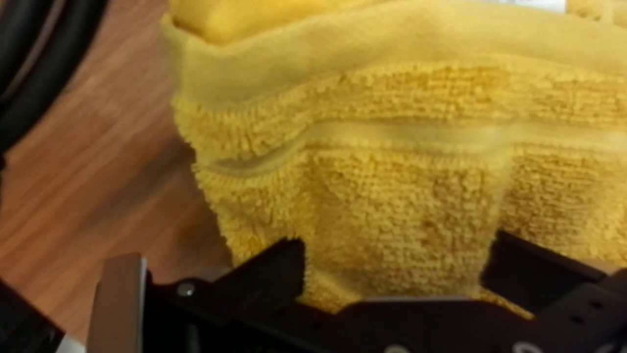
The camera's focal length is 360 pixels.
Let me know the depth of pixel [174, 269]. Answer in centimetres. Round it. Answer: Around 15 centimetres
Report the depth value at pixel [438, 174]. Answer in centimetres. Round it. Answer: Around 11 centimetres
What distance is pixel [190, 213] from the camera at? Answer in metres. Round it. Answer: Around 0.15 metres
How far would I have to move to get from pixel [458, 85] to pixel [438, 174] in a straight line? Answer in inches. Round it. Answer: Around 1 inch
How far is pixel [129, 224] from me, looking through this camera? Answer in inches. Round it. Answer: Around 6 inches
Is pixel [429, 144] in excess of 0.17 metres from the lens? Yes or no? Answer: No
